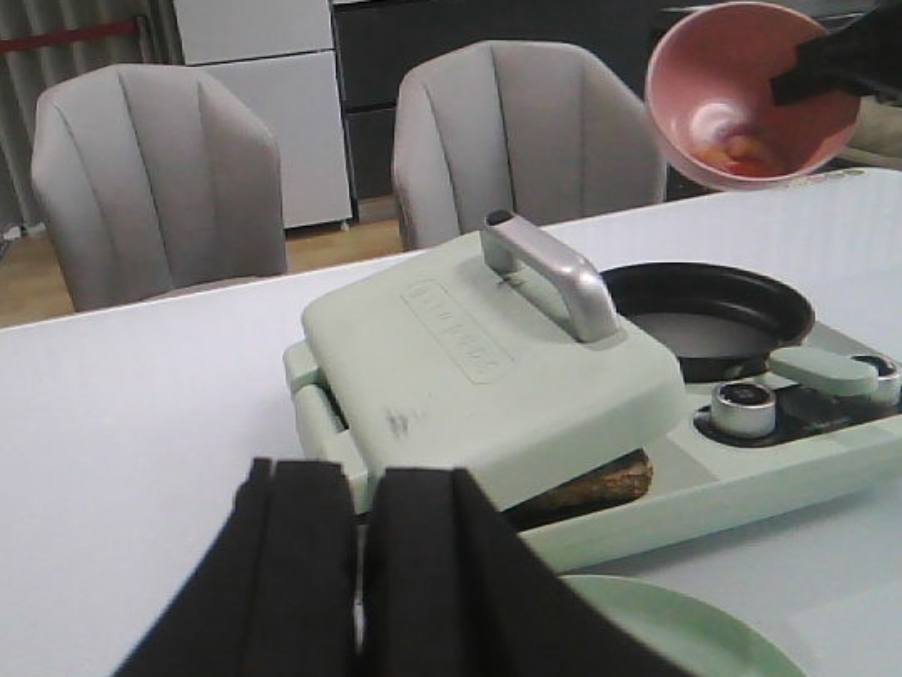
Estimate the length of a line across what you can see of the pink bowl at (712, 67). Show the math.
Real size ≈ 12.1 cm
Opposite edges: (718, 6), (780, 181)
Size in pixels = sqrt((780 - 718)^2 + (181 - 6)^2) = 186 px
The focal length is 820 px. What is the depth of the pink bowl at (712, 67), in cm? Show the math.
Distance = focal length * real size / size in pixels = 820 * 12.1 / 186 = 53.3 cm
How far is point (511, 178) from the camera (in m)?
1.473
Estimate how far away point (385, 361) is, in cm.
49.2
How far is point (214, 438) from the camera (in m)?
0.634
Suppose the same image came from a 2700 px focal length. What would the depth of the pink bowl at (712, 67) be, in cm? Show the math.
Distance = focal length * real size / size in pixels = 2700 * 12.1 / 186 = 175.6 cm
